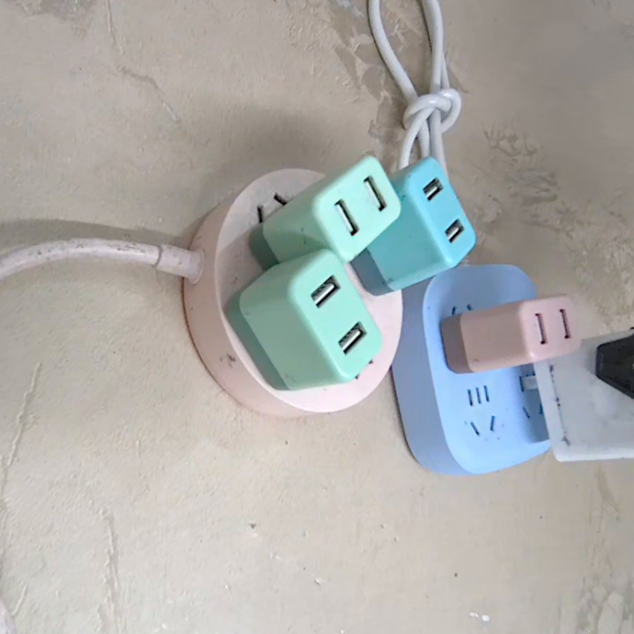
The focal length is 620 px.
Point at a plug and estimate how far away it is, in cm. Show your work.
Location: (335, 219)
Endpoints: (258, 259), (394, 191)
Apparent span = √((394 − 258)² + (259 − 191)²) = 152 px
Physical span ≈ 5.7 cm
Depth = focal length × physical span ÷ apparent span = 620 × 5.7 ÷ 152 = 23.2 cm
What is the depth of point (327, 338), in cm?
20.7
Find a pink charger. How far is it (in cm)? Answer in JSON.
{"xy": [514, 333], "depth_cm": 27.9}
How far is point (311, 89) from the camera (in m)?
0.322
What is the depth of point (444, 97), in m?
0.361
